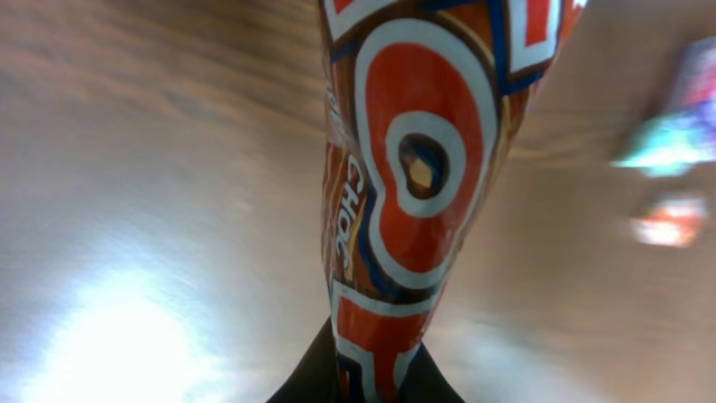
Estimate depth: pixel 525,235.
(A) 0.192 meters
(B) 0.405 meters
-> B
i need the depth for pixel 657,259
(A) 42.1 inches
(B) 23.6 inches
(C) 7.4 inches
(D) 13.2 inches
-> B
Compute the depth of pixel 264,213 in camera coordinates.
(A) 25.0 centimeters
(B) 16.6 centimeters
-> A
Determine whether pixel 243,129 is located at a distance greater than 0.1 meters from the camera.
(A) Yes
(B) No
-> A
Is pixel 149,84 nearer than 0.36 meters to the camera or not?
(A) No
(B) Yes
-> B
